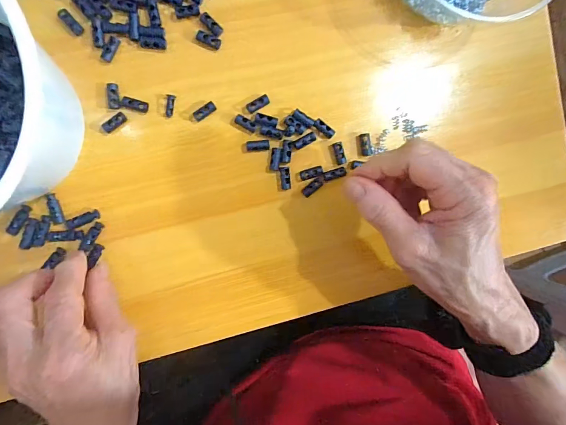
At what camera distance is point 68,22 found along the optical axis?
265mm

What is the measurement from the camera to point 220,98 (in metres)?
0.286

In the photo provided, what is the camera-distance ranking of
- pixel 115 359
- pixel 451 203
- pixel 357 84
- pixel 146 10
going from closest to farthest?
pixel 451 203, pixel 115 359, pixel 146 10, pixel 357 84

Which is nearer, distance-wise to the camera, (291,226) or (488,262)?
(488,262)

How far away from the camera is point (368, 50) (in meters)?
0.303

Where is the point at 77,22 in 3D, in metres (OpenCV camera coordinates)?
(-0.149, -0.139, 0.266)

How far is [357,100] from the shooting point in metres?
0.303

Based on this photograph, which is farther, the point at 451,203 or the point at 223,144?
the point at 223,144

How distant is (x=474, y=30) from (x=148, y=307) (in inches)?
13.93

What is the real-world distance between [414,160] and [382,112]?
10.7 cm

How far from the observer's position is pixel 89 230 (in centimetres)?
27.8

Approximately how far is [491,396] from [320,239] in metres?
0.186

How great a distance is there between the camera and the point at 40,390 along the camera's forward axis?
0.674 ft

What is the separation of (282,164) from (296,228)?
2.14 inches

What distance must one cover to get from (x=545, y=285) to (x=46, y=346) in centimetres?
91.3

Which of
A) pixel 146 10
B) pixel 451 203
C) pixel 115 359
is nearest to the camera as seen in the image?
pixel 451 203

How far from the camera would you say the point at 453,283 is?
216 mm

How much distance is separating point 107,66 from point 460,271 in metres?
0.281

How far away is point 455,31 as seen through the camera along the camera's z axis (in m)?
0.308

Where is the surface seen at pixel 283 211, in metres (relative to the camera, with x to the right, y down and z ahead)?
(0.000, -0.001, 0.300)

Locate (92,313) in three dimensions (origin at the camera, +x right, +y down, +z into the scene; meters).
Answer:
(-0.130, 0.069, 0.249)

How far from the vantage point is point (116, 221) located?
28.3 cm

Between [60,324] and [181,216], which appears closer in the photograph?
[60,324]
